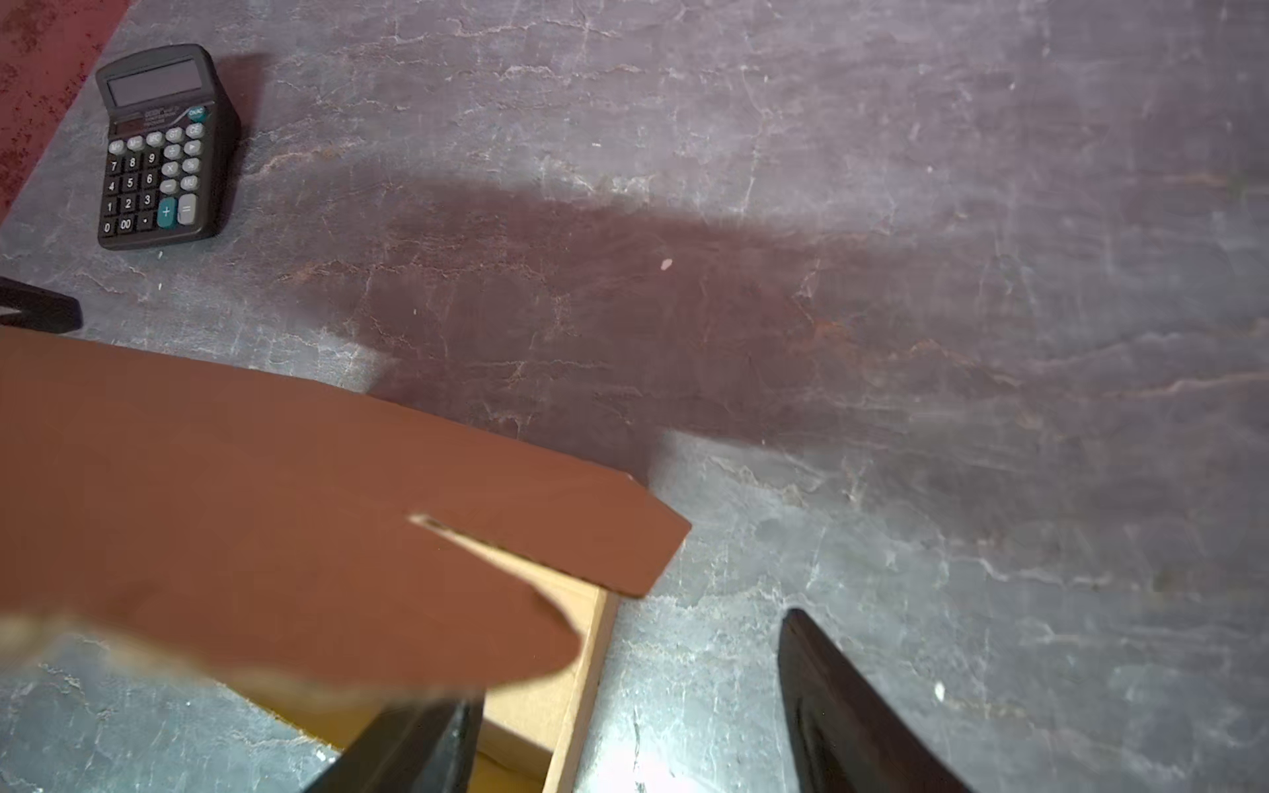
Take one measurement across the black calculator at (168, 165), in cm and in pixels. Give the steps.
Real size ~ 15.3 cm
Edge pixels: (167, 46), (169, 244)
Apparent size = sqrt((169 - 167)**2 + (244 - 46)**2) = 198 px
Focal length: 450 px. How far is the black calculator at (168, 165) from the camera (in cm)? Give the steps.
Depth = focal length * real size / apparent size = 450 * 15.3 / 198 = 34.8 cm
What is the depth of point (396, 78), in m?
0.357
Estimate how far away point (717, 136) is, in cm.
27.9
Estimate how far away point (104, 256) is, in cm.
38.9
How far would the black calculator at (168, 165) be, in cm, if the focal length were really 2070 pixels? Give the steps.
Depth = focal length * real size / apparent size = 2070 * 15.3 / 198 = 160.0 cm
